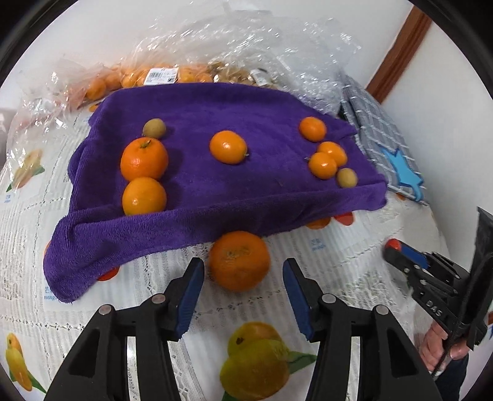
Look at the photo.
- What width must the gripper clear to close on the large orange at column 239, row 261? A rough figure will do. Say it as you would aloud.
- four centimetres
- closer to camera: the greenish-brown fruit at column 154, row 127 or the large orange at column 239, row 261?
- the large orange
- Estimate how far from the lens the purple towel at column 216, row 197 is. A rough figure will do. Say it as you would aloud.
- sixteen centimetres
